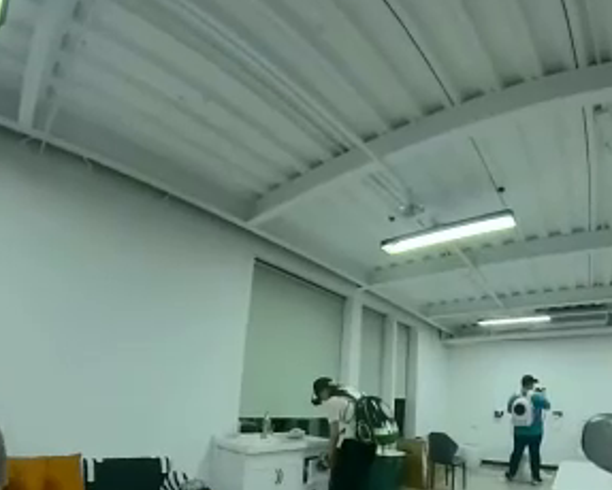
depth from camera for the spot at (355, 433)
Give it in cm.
The spot at (355, 433) sits about 203.3 centimetres away.
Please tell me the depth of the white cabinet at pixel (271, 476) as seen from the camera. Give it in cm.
Looks like 203.0 centimetres.
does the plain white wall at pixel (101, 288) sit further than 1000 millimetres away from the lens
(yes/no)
Yes.
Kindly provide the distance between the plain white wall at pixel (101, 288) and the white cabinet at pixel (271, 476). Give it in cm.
roughly 187.4 centimetres
